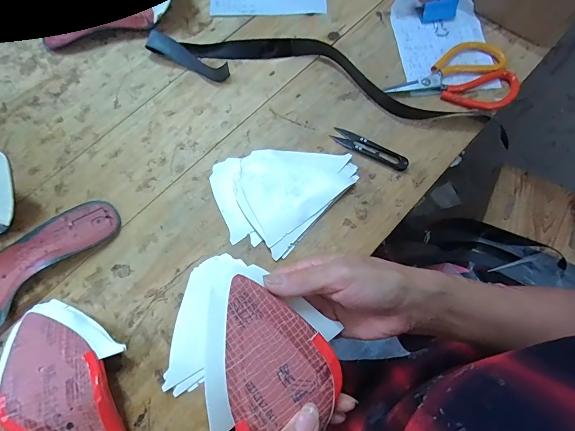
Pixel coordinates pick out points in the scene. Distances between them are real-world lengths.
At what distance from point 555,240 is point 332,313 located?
56.2 centimetres

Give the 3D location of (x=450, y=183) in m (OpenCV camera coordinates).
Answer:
(0.558, -0.109, 1.140)

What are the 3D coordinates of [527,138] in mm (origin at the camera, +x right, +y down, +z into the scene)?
(628, -202, 871)

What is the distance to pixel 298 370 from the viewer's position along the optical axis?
247 mm

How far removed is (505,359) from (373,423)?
18.1cm

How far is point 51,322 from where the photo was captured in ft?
1.13

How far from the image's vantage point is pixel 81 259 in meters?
0.39

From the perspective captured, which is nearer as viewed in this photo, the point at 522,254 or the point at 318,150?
the point at 318,150

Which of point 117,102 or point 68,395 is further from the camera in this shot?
point 117,102

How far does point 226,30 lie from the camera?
20.03 inches

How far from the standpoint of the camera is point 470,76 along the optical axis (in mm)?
484

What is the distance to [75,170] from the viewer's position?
17.03 inches

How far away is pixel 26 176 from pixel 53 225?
4.04 inches

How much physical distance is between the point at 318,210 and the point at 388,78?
0.772 ft

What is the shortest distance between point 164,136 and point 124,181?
7.9 centimetres

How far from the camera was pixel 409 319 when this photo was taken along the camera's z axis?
0.26m

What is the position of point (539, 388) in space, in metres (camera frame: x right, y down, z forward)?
(0.146, 0.100, 0.193)

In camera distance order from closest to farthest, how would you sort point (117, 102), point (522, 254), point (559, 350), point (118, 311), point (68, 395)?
1. point (559, 350)
2. point (68, 395)
3. point (118, 311)
4. point (117, 102)
5. point (522, 254)

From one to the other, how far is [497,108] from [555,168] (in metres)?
0.57

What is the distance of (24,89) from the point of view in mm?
473

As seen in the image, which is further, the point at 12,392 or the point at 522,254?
the point at 522,254

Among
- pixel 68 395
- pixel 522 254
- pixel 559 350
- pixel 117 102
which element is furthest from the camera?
pixel 522 254

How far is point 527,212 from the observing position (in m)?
0.63
